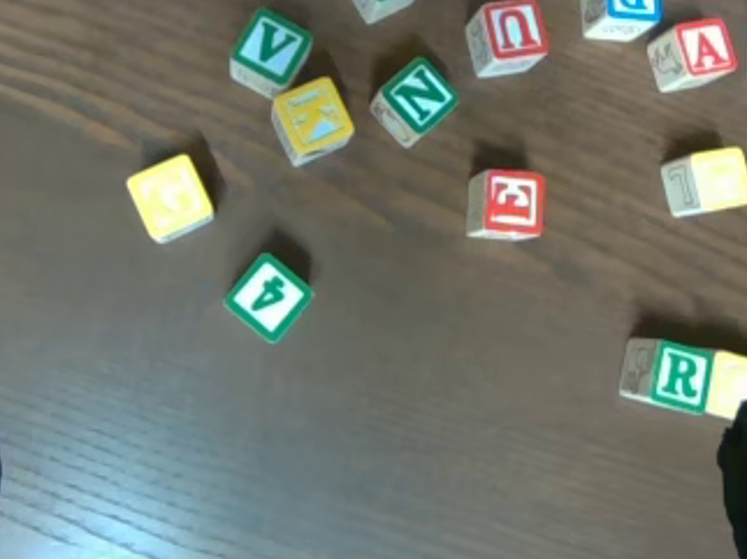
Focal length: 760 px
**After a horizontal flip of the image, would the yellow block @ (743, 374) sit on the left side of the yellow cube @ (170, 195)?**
Yes

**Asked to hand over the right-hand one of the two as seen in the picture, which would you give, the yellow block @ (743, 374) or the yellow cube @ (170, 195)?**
The yellow block

